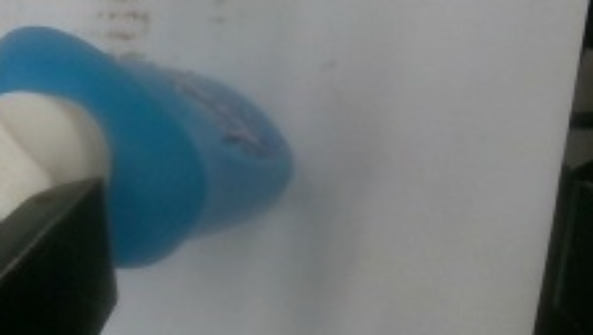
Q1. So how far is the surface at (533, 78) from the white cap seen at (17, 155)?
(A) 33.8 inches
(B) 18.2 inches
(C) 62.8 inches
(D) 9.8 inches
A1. (D)

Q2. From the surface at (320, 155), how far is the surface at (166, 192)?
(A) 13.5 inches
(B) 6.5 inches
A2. (B)

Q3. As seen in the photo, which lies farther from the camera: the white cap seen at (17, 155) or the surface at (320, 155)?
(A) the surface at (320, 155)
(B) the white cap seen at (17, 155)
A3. (A)

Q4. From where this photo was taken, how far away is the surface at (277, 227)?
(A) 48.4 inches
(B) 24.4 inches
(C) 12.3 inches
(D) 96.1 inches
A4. (C)

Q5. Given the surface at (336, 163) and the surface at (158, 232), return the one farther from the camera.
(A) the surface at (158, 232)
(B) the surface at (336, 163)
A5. (B)

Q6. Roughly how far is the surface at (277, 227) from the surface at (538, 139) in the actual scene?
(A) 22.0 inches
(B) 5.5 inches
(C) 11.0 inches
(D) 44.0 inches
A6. (B)

